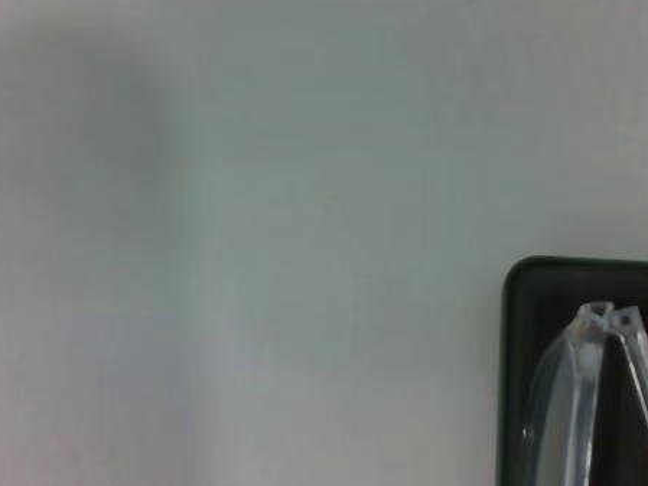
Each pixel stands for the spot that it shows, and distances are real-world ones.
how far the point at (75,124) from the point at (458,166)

123mm

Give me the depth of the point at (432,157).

268mm

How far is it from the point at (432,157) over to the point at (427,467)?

92mm

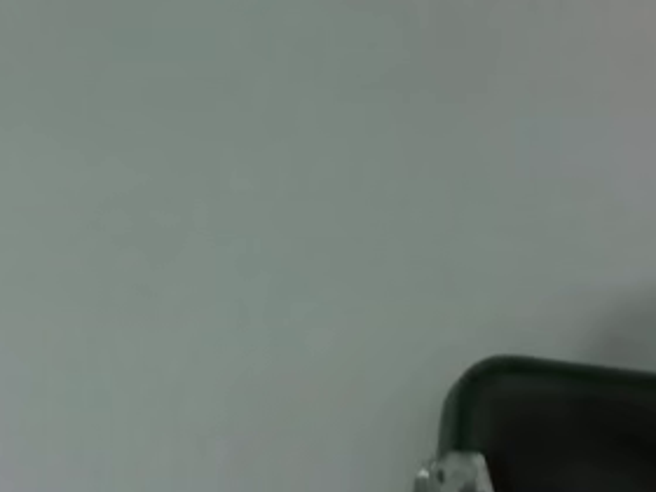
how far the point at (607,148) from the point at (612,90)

11mm

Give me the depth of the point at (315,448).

248mm

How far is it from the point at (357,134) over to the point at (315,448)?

59mm

